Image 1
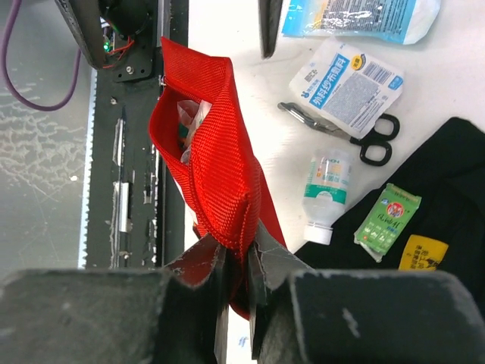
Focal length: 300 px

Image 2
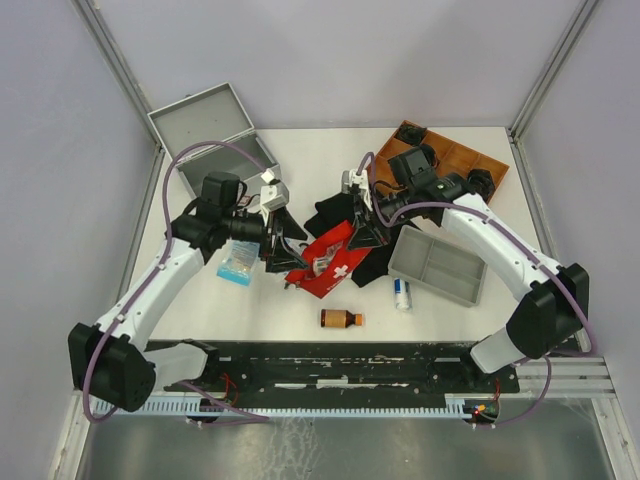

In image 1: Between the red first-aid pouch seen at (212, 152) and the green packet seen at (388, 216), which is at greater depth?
green packet
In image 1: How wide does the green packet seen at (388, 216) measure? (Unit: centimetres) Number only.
3.4
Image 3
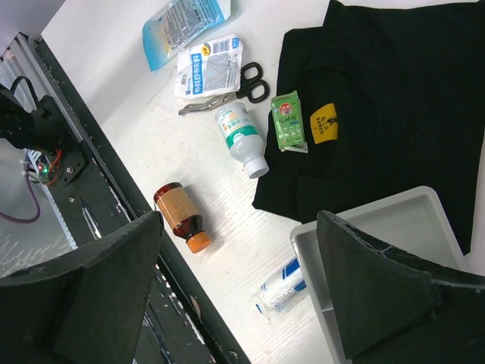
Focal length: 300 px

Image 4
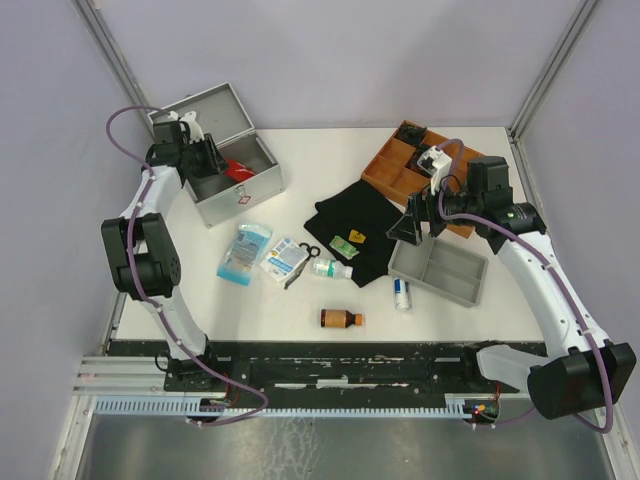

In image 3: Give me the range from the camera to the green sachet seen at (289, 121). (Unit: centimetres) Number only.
35.6
